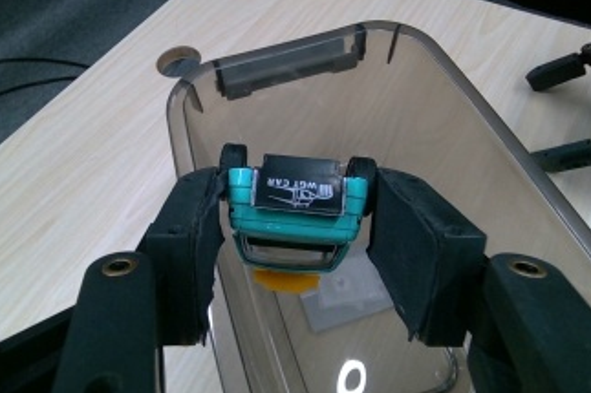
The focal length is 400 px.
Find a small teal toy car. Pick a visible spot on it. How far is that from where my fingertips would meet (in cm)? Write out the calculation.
Where the fingertips would meet: at (297, 207), depth ~ 11.4 cm
Small teal toy car: at (297, 203), depth ~ 9.9 cm
Ahead = object depth - fingertip depth = 9.9 - 11.4 = -1.5 cm
Right of the fingertips ~ -0.1 cm
Down from the fingertips ~ -0.2 cm
Total distance = sqrt(ahead**2 + right**2 + down**2) = sqrt((-1.5)**2 + (-0.1)**2 + (-0.2)**2) = 1.5 cm
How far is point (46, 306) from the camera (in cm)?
30.5
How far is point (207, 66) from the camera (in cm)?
24.1
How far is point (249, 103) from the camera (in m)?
0.27
